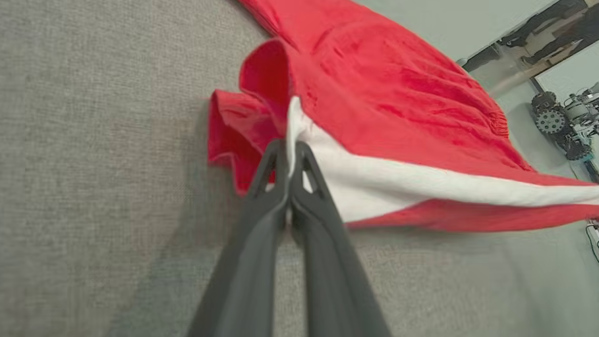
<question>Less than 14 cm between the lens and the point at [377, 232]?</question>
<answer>Nope.</answer>
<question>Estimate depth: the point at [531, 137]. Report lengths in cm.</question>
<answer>240.0 cm.</answer>
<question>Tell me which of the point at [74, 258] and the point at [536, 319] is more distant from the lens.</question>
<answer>The point at [536, 319].</answer>
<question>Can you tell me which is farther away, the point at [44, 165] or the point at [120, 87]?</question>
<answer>The point at [120, 87].</answer>
